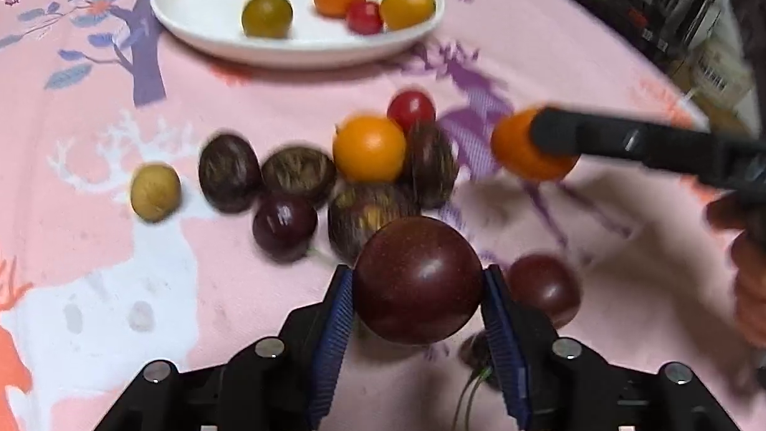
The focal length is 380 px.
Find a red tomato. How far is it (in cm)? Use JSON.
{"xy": [410, 108], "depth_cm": 21.6}
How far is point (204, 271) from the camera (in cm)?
14.7
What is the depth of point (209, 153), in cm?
16.2
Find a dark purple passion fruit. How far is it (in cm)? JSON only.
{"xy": [418, 279], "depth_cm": 10.7}
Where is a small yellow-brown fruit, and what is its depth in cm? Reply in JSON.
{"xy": [154, 192], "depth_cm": 14.4}
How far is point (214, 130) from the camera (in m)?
0.195
